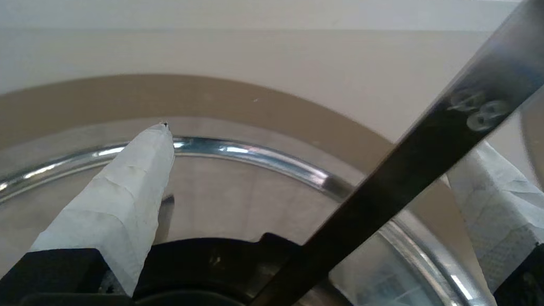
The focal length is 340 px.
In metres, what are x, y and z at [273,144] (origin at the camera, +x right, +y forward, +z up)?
(0.000, 0.130, 0.003)

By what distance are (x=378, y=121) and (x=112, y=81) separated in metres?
0.149

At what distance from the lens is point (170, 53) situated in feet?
0.647

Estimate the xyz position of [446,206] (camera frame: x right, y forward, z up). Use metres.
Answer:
(0.090, 0.174, -0.028)

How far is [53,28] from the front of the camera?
0.188 m

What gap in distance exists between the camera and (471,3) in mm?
270

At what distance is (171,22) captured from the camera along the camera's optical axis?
209mm

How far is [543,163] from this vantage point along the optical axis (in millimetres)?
209

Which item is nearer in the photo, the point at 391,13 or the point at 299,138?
the point at 299,138

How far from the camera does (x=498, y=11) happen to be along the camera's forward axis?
285 millimetres

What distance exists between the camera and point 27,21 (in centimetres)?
18.3

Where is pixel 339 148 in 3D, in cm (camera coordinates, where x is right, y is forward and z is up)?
(3.5, 17.9, 0.3)

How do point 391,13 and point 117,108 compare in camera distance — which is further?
point 391,13

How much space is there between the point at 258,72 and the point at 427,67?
12.8 centimetres

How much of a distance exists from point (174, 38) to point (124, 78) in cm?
4.5

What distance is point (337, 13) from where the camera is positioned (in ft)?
0.794

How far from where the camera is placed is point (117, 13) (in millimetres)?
197

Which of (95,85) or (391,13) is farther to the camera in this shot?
(391,13)

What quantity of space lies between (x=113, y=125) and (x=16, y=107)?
44mm

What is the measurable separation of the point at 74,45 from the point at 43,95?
0.129 feet
